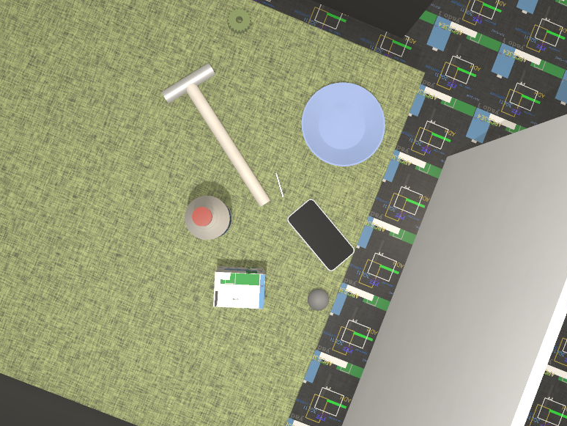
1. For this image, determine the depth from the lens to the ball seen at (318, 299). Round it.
Approximately 1.2 m.
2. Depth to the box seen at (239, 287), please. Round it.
Approximately 1.1 m.
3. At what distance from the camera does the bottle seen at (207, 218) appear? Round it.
Approximately 1.0 m.
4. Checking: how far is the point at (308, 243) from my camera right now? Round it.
Approximately 1.3 m.
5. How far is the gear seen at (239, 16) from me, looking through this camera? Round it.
Approximately 1.3 m.
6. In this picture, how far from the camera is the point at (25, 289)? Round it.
Approximately 1.2 m.
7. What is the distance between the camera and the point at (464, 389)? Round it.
Approximately 1.2 m.
